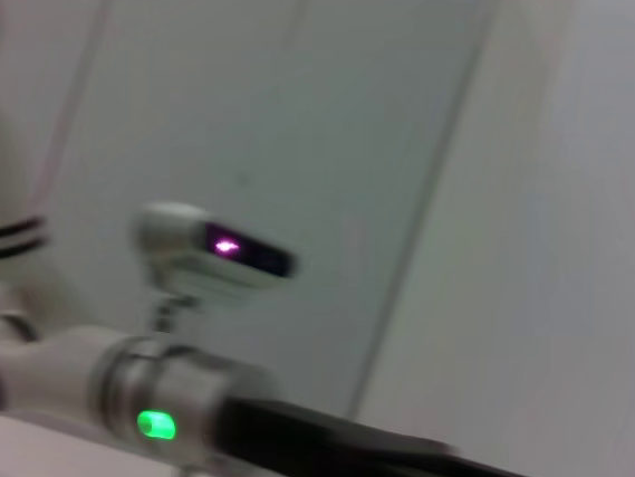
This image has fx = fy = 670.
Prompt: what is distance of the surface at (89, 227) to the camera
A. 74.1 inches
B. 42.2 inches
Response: B.

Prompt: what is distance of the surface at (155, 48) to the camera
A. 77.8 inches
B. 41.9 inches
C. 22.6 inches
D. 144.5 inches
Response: B.

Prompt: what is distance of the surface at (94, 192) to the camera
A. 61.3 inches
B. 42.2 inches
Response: B.

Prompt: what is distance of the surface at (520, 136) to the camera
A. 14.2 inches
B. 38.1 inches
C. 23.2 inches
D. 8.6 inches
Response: B.

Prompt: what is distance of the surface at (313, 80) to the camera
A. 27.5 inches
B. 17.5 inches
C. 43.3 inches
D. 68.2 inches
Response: C.

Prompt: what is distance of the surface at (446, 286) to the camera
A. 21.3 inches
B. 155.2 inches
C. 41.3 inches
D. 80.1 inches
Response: C.

